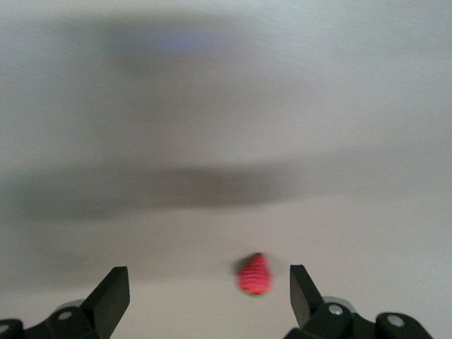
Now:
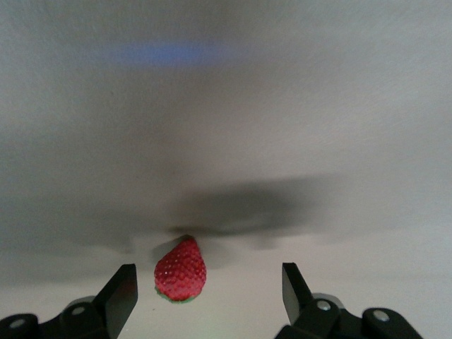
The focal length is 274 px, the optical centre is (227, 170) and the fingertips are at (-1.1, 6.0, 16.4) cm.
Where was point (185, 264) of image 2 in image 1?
[258, 270]
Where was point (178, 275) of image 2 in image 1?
[254, 276]
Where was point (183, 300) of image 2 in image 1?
[259, 295]
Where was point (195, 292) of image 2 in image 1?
[266, 288]
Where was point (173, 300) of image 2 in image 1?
[251, 295]
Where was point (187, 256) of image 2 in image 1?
[259, 264]
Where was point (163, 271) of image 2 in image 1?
[244, 274]
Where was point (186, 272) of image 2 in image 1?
[259, 275]
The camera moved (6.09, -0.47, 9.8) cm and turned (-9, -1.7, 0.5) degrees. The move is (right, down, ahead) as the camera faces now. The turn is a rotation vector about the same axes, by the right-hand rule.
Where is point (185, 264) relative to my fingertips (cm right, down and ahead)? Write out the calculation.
In image 1: (258, 270)
Lens distortion: small
Corrected for the turn = (258, 270) rotated by (9, 1.7, -0.5) degrees = (265, 223)
Disparity in x = 265 - 185 = 80 px
Pixels from centre = 265 - 227 = 38 px
Depth = (focal length * move right - pixels from centre * move ahead) / disparity = (274 * 6.09 - 38 * 9.8) / 80 = (1668.66 - 372.4) / 80 = 1296.26 / 80 = 16.2 cm
Right of the camera = (x - centre x) * depth / focal length = (185 - 227) * 16.2 / 274 = -2.5 cm
Down from the camera = (y - centre y) * depth / focal length = (264 - 170) * 16.2 / 274 = 5.6 cm
From the fingertips = (right, down, depth) - fingertips = (-2.5, 5.6, 16.2) - (-1.1, 6.0, 16.4) = (-1.4, -0.4, -0.2) cm
Between the fingers? yes
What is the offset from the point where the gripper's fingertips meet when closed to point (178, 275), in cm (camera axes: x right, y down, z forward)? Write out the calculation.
In image 1: (254, 276)
Lens distortion: small
Corrected for the turn = (254, 276) rotated by (9, 1.7, -0.5) degrees = (262, 229)
Disparity in x = 262 - 178 = 84 px
Pixels from centre = 262 - 227 = 35 px
Depth = (focal length * move right - pixels from centre * move ahead) / disparity = (274 * 6.09 - 35 * 9.8) / 84 = (1668.66 - 343) / 84 = 1325.66 / 84 = 15.8 cm
Right of the camera = (x - centre x) * depth / focal length = (178 - 227) * 15.8 / 274 = -2.8 cm
Down from the camera = (y - centre y) * depth / focal length = (275 - 170) * 15.8 / 274 = 6.1 cm
From the fingertips = (right, down, depth) - fingertips = (-2.8, 6.1, 15.8) - (-1.1, 6.0, 16.4) = (-1.7, 0.1, -0.6) cm
Between the fingers? yes
